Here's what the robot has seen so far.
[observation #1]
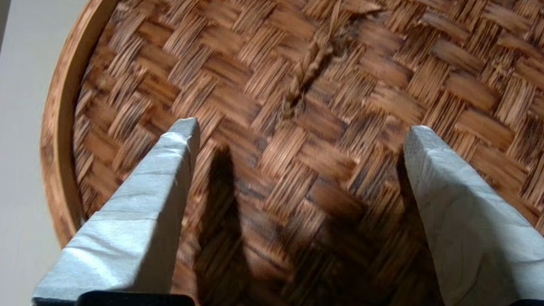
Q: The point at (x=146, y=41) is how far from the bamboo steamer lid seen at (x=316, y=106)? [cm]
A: 9.8
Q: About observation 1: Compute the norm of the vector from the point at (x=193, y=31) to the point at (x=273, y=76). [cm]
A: 5.1
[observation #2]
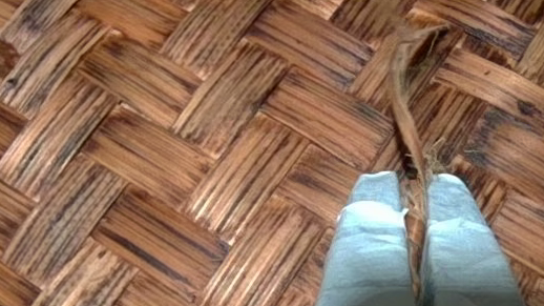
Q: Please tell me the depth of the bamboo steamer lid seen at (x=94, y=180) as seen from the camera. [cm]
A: 14.1
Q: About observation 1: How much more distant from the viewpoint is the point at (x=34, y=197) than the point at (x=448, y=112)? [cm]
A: 12.1
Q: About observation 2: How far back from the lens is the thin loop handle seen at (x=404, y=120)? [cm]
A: 13.8
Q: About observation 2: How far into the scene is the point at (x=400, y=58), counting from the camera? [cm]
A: 14.5
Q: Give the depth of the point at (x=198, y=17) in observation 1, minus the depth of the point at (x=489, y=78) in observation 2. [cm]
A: 3.9
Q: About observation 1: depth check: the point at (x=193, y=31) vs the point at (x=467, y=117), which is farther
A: point at (x=193, y=31)
